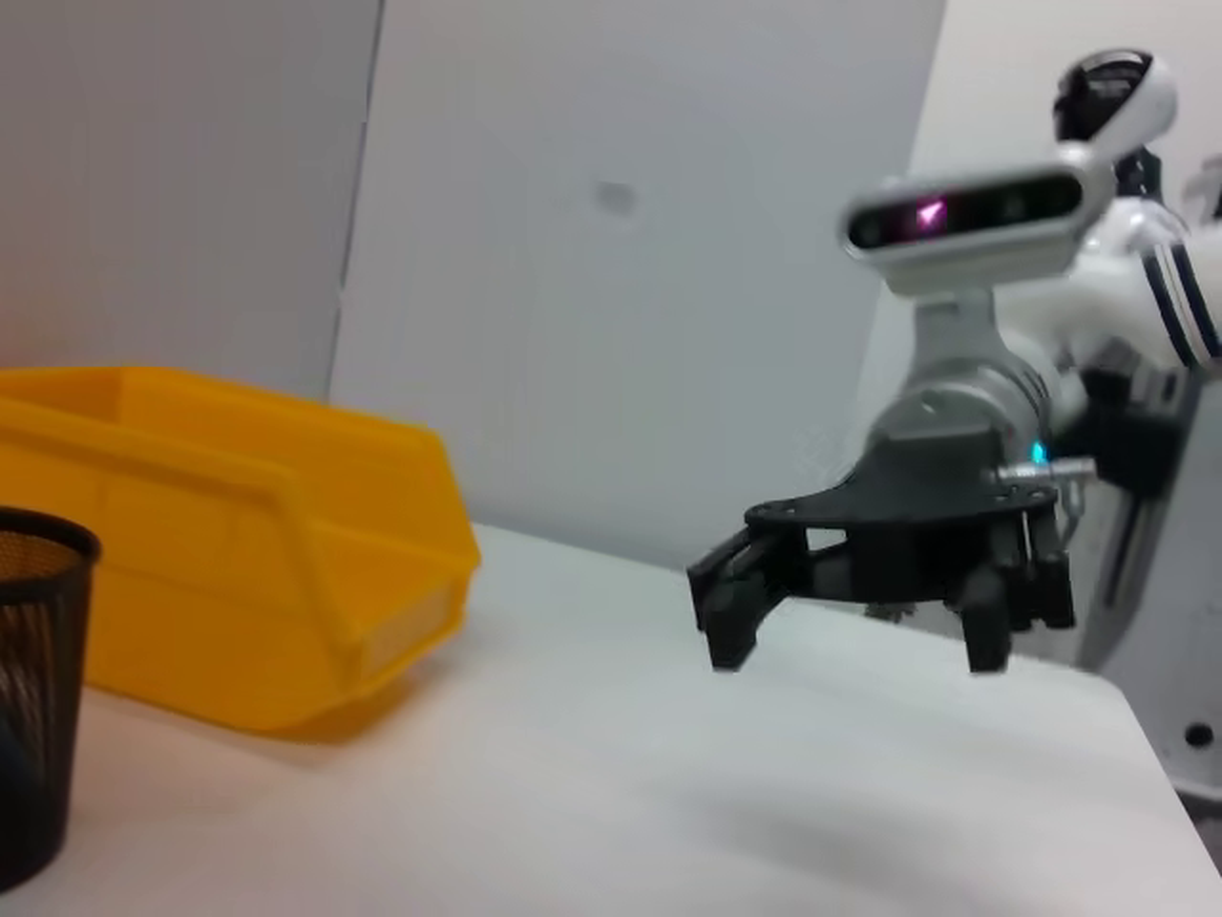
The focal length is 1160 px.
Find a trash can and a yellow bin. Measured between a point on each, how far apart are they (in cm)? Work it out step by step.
Trash can: pixel (48, 554), depth ≈ 40.3 cm
Yellow bin: pixel (291, 554), depth ≈ 46.1 cm
Offset in the image plane ≈ 6.7 cm
Depth offset = 46.1 − 40.3 = 5.8 cm
Distance = √(offset in the image plane² + depth offset²) = √(6.7² + 5.8²) = 8.9 cm
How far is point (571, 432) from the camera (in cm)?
89.3
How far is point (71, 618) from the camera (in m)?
0.364
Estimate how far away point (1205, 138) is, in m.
2.167
